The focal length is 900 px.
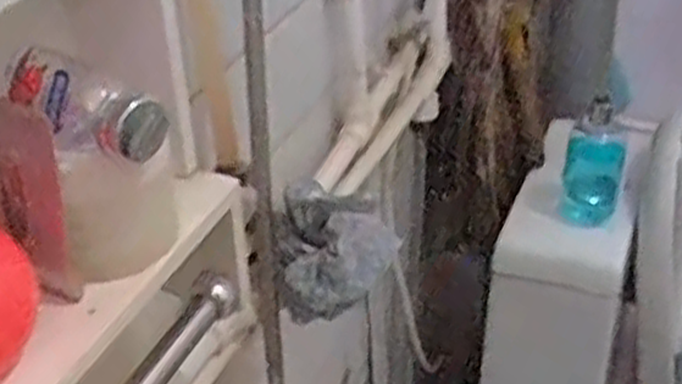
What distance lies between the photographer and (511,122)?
47.14 inches

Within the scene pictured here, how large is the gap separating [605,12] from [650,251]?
24.72 inches

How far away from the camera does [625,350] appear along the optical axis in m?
1.178

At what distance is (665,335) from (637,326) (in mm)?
62

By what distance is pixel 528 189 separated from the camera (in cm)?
119.7

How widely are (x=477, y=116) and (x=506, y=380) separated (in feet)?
1.248

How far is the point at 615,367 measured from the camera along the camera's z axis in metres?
1.188

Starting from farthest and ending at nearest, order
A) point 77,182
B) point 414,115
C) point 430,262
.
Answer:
point 430,262, point 414,115, point 77,182

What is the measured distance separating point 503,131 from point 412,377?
385mm

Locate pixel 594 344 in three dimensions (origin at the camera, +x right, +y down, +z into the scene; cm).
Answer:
(33.1, 19.9, 117.5)

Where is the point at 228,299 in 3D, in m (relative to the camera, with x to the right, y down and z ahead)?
(-0.068, 0.065, 0.550)

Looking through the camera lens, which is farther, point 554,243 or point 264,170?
point 554,243

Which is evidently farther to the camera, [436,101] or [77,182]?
[436,101]

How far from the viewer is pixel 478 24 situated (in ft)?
3.693

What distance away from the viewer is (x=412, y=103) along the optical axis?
1100 mm

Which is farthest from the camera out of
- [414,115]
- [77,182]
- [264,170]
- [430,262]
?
[430,262]

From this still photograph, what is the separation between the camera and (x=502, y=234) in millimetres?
1176

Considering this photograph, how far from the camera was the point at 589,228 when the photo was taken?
1.173 metres

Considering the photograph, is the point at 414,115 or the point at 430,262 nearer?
the point at 414,115

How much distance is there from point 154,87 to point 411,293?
816 millimetres

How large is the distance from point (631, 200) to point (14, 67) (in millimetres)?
927

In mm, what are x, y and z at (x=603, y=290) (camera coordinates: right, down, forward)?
(333, 125, 1145)

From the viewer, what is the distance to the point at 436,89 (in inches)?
44.10
